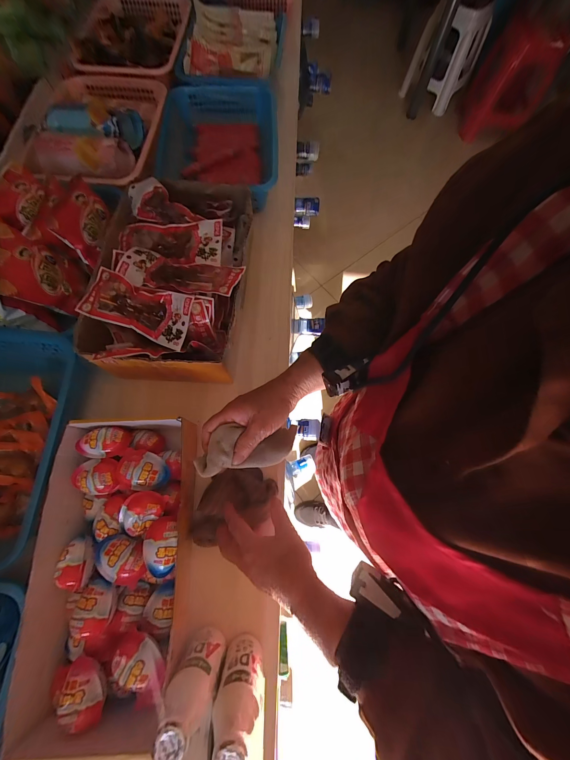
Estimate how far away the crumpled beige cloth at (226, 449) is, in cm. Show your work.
Edge pixels: (195, 460), (294, 442)
Real span: about 13.4 cm
Span in pixels = sqrt((294 - 195)^2 + (460 - 442)^2) = 101 px
Focal length: about 280 px
Depth = focal length * real span / span in pixels = 280 * 13.4 / 101 = 37.1 cm
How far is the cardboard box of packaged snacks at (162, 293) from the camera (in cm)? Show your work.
Edge pixels: (179, 180), (153, 379)
Real span: about 36.2 cm
Span in pixels = sqrt((179 - 153)^2 + (379 - 180)^2) = 201 px
Depth = focal length * real span / span in pixels = 280 * 36.2 / 201 = 50.4 cm
